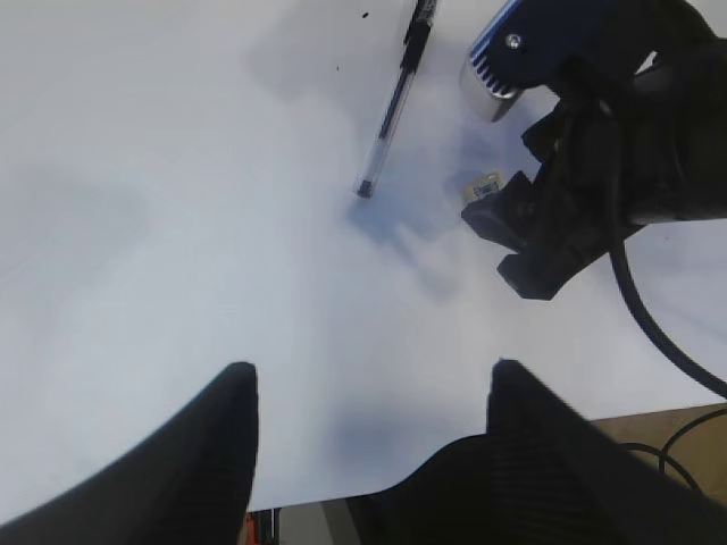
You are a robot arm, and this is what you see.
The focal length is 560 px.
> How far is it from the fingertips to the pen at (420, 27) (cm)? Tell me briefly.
My estimate: 28.0 cm.
